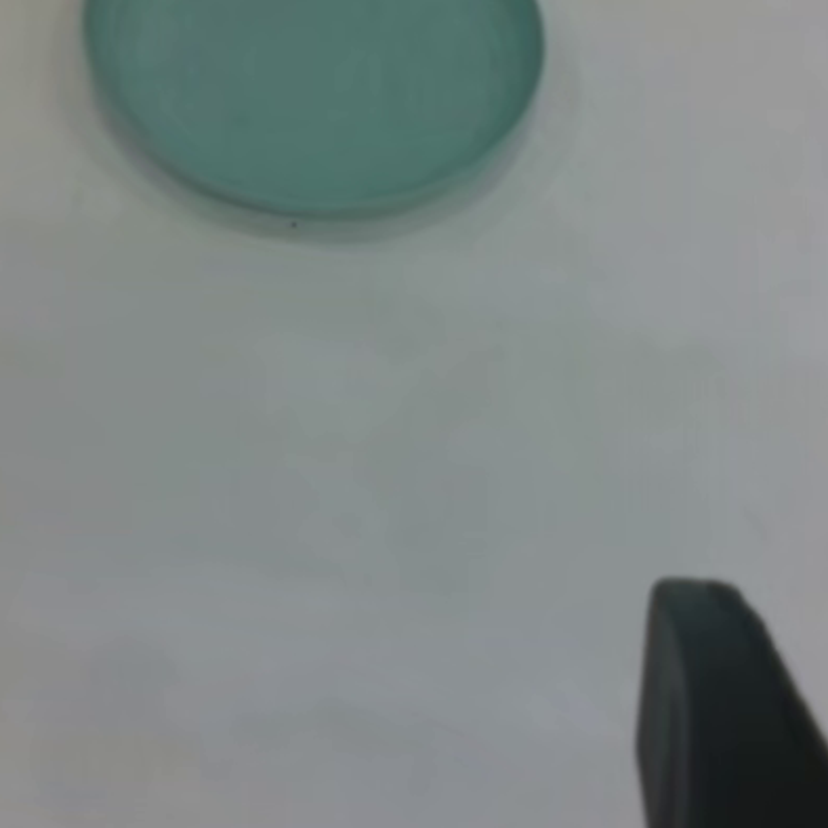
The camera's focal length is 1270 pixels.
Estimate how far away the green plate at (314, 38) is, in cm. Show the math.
True size ≈ 20.6 cm
Edges: (85, 0), (537, 83)
Apparent size = √((537 − 85)² + (83 − 0)²) = 460 px
Depth = focal length × true size / apparent size = 1270 × 20.6 / 460 = 56.9 cm
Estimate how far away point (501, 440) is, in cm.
48.8
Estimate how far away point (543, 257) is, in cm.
53.8
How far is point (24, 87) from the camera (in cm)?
56.2
